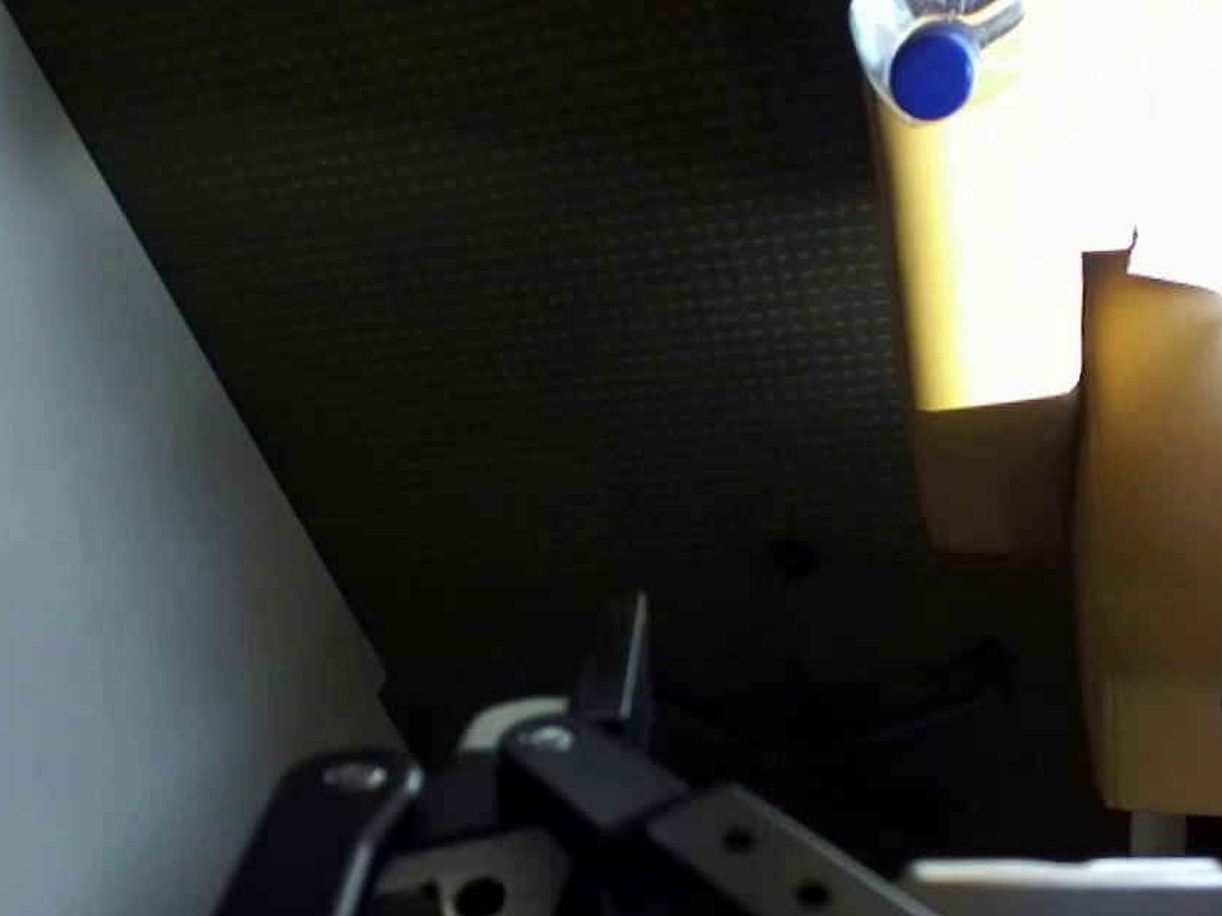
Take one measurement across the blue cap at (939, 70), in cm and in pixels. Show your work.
True size: about 2.9 cm
Opposite edges: (893, 59), (974, 80)
Apparent size = sqrt((974 - 893)^2 + (80 - 59)^2) = 84 px
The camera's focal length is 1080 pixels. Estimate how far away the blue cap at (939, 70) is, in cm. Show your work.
Distance from the camera = focal length * true size / apparent size = 1080 * 2.9 / 84 = 37.3 cm
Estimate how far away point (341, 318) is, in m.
1.43
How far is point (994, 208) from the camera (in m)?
0.59
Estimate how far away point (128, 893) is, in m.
1.46
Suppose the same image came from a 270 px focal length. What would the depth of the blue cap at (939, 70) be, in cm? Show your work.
Distance from the camera = focal length * true size / apparent size = 270 * 2.9 / 84 = 9.3 cm
